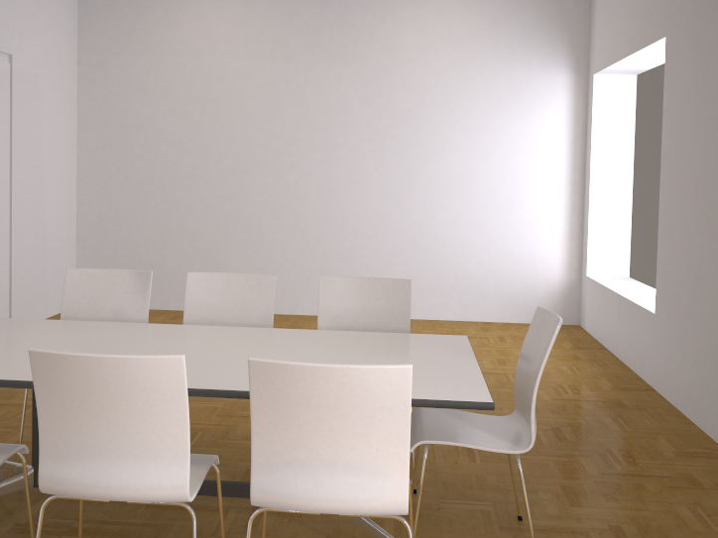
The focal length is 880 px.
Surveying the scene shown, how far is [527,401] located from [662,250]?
300 cm

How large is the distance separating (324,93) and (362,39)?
2.17 feet

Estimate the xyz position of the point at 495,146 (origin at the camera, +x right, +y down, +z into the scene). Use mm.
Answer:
(1354, -1226, 8773)

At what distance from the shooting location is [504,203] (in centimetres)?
883

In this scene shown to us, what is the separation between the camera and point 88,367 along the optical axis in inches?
100

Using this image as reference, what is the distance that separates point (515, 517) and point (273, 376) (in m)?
1.80

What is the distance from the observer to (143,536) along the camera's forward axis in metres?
3.54

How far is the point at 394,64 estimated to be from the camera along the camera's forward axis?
344 inches

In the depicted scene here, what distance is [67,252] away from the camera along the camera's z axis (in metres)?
8.88

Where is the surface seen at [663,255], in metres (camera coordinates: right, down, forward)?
(2.08, -0.10, 6.13)

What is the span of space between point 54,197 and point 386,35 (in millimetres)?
3663

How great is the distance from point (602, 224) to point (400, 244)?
6.43 feet

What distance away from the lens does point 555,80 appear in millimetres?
8673

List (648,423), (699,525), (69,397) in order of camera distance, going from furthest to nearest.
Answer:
(648,423), (699,525), (69,397)

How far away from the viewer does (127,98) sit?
8899mm

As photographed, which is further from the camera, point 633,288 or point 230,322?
point 633,288

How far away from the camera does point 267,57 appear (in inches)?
346

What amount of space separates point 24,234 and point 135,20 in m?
2.57

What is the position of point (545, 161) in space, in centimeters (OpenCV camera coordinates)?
(185, -107, 876)

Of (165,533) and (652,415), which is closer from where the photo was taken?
(165,533)

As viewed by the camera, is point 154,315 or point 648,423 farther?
point 154,315

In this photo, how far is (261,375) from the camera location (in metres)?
2.55

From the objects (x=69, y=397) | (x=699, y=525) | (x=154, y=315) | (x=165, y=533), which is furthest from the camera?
(x=154, y=315)
